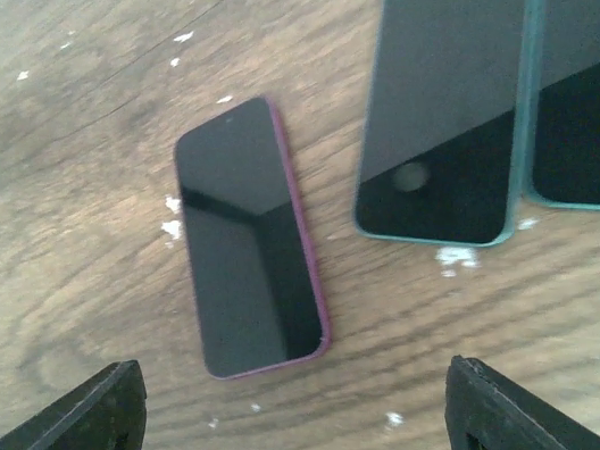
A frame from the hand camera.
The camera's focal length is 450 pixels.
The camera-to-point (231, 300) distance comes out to 23 cm.
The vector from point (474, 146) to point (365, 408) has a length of 13 cm.
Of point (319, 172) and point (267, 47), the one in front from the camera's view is point (319, 172).
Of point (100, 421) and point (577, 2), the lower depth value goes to point (100, 421).
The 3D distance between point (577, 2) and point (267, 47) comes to 16 cm.
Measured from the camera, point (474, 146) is 20 cm away.
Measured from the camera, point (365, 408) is 20 cm away.
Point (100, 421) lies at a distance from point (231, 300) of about 16 cm.
